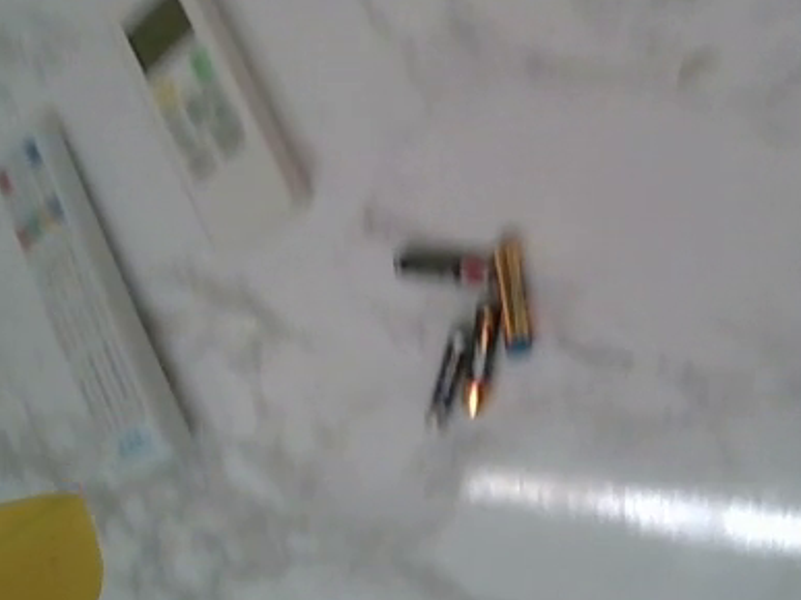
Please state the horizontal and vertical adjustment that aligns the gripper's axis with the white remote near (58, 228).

left 220 millimetres, down 99 millimetres

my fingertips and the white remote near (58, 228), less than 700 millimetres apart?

yes

